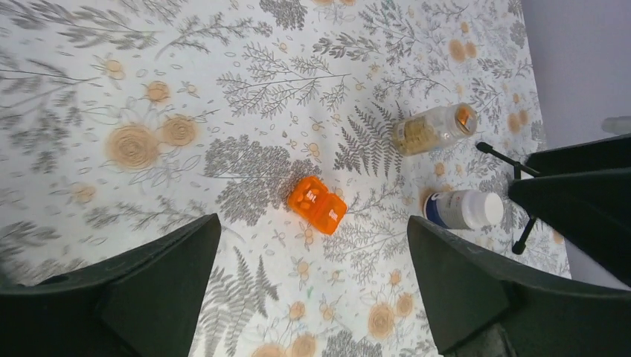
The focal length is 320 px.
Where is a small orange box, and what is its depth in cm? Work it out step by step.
Location: (316, 204)
Opposite edges: (296, 186), (339, 222)
Apparent size = √((339 − 296)² + (222 − 186)²) = 56 px
Physical size ≈ 6.0 cm
Distance from the camera = focal length × physical size / apparent size = 320 × 6.0 / 56 = 34.3 cm
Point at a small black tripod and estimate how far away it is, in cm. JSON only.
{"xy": [485, 148], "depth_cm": 51.1}
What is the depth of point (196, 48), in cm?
30.9
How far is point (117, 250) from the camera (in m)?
0.259
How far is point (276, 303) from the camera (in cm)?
32.2
